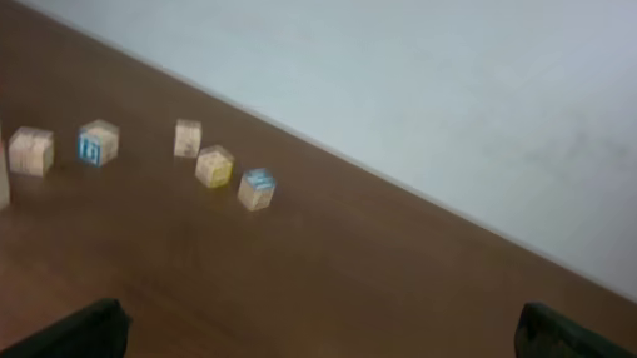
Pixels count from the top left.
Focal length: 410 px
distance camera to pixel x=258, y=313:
0.375 m
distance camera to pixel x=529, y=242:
0.620 m
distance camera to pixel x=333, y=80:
0.620 m
